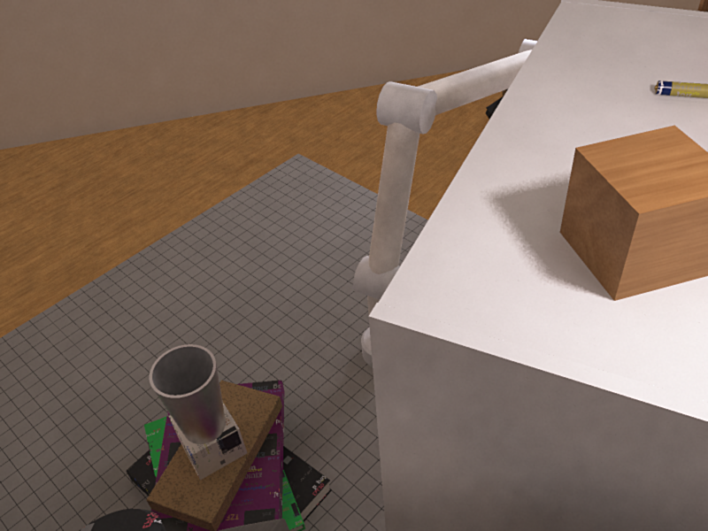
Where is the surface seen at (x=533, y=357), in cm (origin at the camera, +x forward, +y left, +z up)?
(34.5, -9.2, -4.7)

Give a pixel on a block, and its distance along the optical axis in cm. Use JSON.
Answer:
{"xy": [640, 211], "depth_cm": 32.9}

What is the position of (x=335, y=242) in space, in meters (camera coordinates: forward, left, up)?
(1.192, 0.032, 0.040)

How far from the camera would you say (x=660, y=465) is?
34.6 centimetres

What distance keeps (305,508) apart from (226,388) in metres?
0.180

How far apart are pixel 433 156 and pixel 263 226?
67.08 inches

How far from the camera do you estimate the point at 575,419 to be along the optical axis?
0.352 metres

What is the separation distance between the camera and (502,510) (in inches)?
17.63

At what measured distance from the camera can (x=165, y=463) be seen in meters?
0.821

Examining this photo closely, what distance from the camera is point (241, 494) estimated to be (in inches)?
30.88

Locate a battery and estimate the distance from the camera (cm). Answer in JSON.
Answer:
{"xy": [681, 89], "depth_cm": 51.0}

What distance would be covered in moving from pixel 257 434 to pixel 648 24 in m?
0.608

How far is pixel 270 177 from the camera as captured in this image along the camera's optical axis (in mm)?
1351

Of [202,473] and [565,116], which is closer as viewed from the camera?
[565,116]

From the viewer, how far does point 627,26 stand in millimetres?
608

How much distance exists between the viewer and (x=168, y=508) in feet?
2.475

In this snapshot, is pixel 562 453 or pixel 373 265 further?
pixel 373 265

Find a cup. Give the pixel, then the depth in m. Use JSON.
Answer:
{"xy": [184, 378], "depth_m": 0.744}

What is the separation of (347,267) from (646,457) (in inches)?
32.24

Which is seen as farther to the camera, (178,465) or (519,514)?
(178,465)

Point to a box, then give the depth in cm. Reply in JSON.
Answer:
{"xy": [225, 482], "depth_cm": 77.1}
